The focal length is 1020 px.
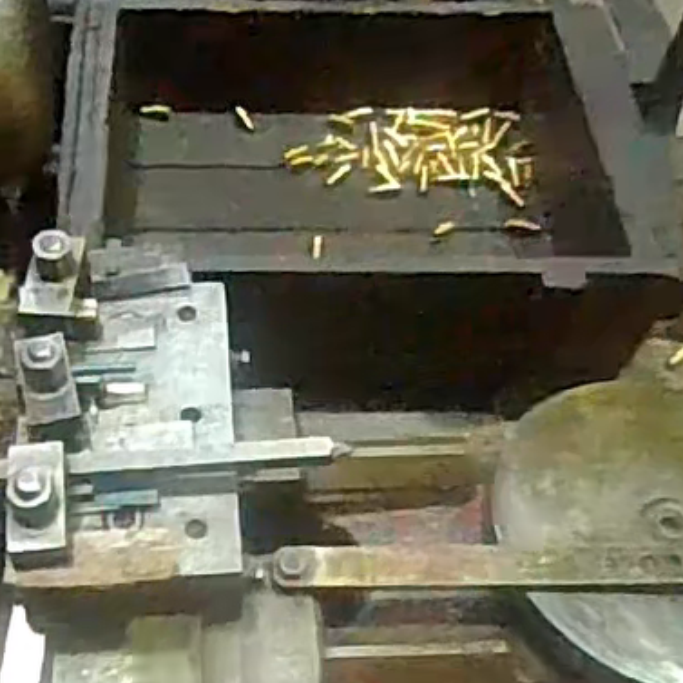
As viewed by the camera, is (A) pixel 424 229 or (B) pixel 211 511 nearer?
(B) pixel 211 511

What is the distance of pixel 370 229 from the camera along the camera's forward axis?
2.806 ft

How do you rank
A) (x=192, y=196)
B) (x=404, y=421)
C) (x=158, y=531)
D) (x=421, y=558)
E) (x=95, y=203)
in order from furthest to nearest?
(x=192, y=196)
(x=404, y=421)
(x=95, y=203)
(x=421, y=558)
(x=158, y=531)

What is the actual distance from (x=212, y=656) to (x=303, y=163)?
50.3 cm

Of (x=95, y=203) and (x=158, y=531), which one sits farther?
(x=95, y=203)

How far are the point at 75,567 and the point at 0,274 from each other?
17.3cm

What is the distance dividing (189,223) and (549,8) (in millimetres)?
330

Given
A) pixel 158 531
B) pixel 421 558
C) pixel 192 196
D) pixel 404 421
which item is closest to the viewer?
pixel 158 531

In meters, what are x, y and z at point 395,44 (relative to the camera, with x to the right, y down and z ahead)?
(0.044, -0.255, 0.914)

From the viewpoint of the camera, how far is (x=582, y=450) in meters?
0.596

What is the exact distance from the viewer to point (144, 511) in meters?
0.480

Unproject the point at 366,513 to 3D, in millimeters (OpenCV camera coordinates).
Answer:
(14, 103, 613)

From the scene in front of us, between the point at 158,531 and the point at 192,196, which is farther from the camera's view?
the point at 192,196

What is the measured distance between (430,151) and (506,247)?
5.62 inches

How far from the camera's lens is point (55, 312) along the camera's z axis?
50.5cm

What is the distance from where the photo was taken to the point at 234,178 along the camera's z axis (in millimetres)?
875

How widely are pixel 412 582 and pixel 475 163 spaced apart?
472mm

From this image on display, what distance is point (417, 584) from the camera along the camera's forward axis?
1.696 feet

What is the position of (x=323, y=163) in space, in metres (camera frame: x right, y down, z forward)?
(-0.018, -0.151, 0.888)

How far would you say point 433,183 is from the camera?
881mm

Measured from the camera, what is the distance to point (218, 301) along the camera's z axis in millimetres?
568

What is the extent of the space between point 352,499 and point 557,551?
126 mm

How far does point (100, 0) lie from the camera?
852 millimetres
